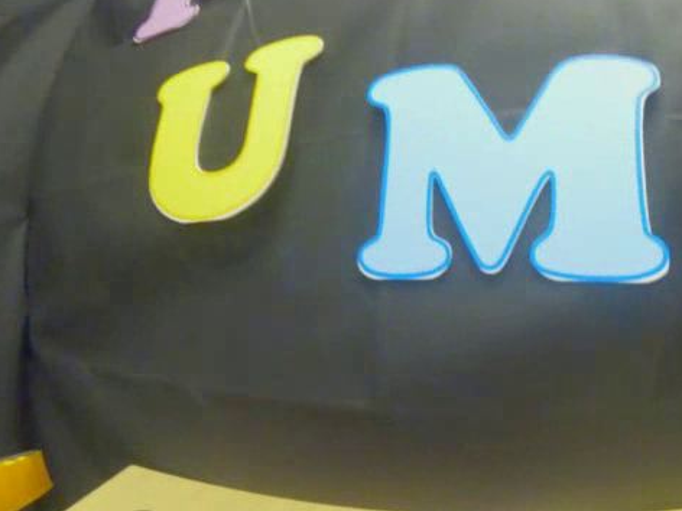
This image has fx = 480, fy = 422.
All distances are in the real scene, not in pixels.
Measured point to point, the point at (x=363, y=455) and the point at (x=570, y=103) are 0.545 metres apart.
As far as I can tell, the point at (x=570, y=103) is 0.449 metres from the camera.
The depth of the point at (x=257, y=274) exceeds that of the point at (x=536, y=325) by 0.151 metres.
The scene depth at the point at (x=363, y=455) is 0.540 metres.
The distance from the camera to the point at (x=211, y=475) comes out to 0.641 metres.
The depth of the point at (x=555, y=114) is 0.456 metres.
